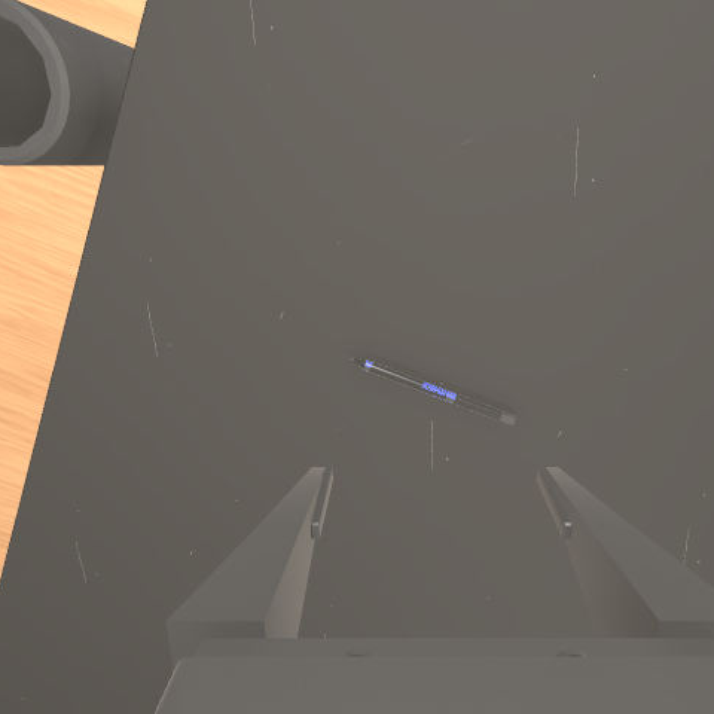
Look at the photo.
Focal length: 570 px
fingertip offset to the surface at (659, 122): Right by 5.4 in / up by 4.5 in / forward by 7.9 in
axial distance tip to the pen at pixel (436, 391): 7.9 in
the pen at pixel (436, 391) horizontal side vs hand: Right
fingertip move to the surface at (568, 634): Right by 4.7 in / down by 10.1 in / forward by 8.1 in
